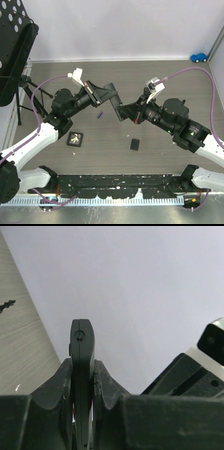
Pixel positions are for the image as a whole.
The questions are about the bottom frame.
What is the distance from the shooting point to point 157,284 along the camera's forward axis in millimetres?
715

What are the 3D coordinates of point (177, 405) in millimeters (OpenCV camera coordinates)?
(11, 11, 35)

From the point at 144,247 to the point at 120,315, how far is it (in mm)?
238

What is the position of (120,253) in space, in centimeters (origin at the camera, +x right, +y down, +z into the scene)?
(2.7, -28.8, 69.4)

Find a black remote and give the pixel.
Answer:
(81, 338)

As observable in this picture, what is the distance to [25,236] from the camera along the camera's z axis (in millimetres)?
689

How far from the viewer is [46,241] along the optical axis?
27.21 inches

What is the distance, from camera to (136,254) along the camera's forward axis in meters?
0.693

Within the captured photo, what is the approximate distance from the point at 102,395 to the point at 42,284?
0.731 m

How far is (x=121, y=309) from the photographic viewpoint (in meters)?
0.742

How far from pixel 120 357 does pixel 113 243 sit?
1.333 feet

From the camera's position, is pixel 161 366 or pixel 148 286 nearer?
pixel 148 286

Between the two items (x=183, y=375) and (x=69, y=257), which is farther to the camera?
(x=69, y=257)

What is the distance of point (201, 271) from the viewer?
69.7 centimetres

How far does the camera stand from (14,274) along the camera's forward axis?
26.19 inches

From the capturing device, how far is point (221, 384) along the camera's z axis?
22.3 centimetres

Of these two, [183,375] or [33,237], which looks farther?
[33,237]

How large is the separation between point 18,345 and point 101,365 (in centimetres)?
50.8
